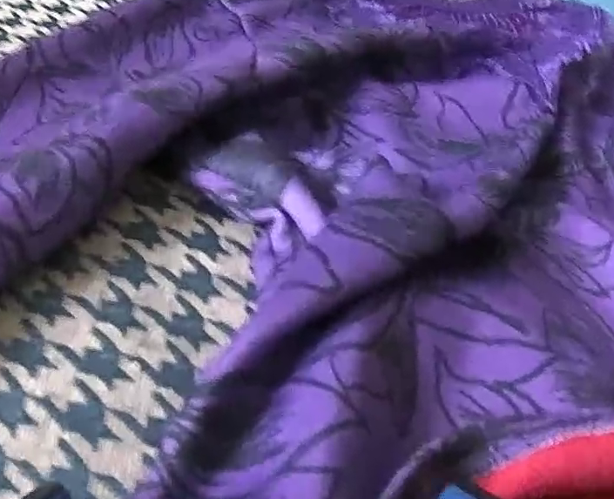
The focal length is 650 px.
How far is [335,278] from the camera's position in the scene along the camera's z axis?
0.192m

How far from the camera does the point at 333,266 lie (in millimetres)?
195

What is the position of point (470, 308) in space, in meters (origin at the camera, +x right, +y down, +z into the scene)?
(0.058, 0.020, 0.224)

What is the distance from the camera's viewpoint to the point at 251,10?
37.0 cm

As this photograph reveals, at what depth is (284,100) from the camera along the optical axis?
30.8 cm

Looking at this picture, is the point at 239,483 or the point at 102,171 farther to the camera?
the point at 102,171

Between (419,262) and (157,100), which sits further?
(157,100)

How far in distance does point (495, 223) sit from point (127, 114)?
0.158 meters

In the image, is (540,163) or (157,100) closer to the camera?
(157,100)

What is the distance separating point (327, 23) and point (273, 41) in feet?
0.280

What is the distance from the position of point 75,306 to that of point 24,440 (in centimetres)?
5.4

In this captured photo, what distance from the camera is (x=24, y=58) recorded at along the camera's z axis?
0.293m

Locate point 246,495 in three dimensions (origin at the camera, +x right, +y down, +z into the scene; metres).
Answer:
(-0.015, 0.061, 0.152)

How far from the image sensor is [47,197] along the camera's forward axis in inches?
8.36

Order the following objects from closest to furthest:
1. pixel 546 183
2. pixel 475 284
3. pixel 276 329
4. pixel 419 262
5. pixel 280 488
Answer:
pixel 280 488
pixel 276 329
pixel 419 262
pixel 475 284
pixel 546 183

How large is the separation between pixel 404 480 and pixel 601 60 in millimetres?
393

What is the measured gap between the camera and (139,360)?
0.644 ft

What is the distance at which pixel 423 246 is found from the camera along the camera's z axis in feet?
0.686

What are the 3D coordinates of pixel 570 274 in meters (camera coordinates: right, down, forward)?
(0.117, 0.009, 0.272)

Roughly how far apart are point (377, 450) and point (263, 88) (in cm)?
18.5

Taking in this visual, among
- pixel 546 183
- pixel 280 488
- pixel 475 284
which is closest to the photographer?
pixel 280 488

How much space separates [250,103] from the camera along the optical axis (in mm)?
290

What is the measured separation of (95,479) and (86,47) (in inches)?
9.34
